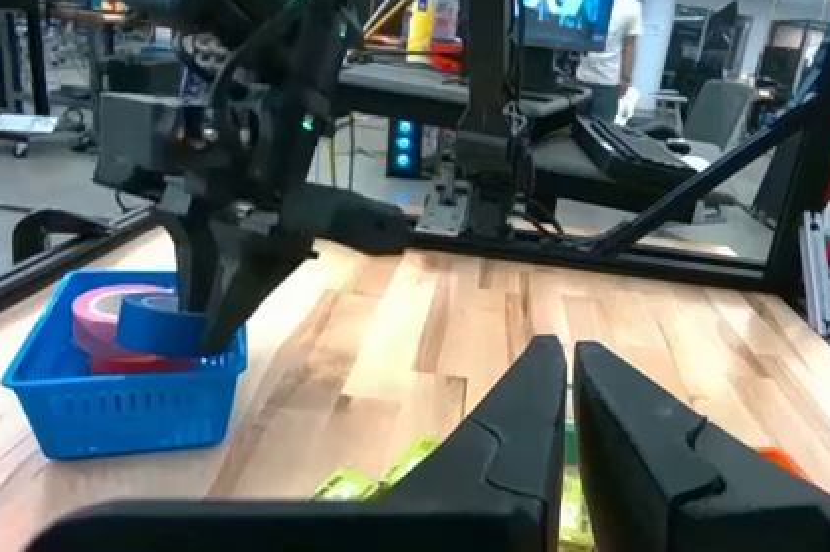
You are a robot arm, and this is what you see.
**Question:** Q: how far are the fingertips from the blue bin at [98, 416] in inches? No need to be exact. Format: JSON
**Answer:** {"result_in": 14}

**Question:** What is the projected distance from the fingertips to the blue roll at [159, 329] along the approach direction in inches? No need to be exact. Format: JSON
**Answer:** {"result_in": 9}

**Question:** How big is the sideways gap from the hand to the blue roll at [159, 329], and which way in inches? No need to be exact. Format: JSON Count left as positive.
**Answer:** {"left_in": 8}

